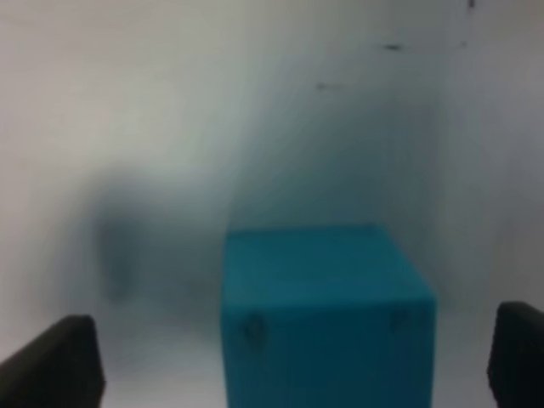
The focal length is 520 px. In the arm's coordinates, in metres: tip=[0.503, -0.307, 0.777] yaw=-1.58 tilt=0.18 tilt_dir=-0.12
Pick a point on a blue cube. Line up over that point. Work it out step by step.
Blue cube: pixel (327, 314)
Spot straight below the gripper: (284, 333)
Gap right in the image ~ 0.006 m
Gap up in the image ~ 0.013 m
Image right, in the arm's axes = (cos(yaw), sin(yaw)) = (cos(-1.58), sin(-1.58)) = (-0.009, -1.000)
Image up, in the arm's axes = (-sin(yaw), cos(yaw)) = (1.000, -0.009)
Move = gap right * image right + gap up * image up = 0.006 * (-0.009, -1.000) + 0.013 * (1.000, -0.009) = (0.013, -0.006) m
Goal = tip + move = (0.503, -0.307) + (0.013, -0.006) = (0.516, -0.313) m
Distance to move = sqrt(0.013**2 + (-0.006)**2) = 0.014 m
Lined up before the move (within 0.02 m)? 0.014 < 0.02, so yes
